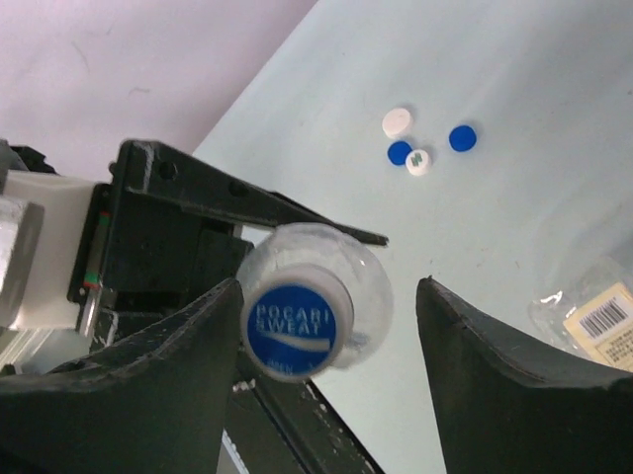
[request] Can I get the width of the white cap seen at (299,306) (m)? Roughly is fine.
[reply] 0.03
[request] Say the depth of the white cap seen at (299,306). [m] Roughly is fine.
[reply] 0.11
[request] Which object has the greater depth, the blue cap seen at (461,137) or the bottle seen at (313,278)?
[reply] blue cap
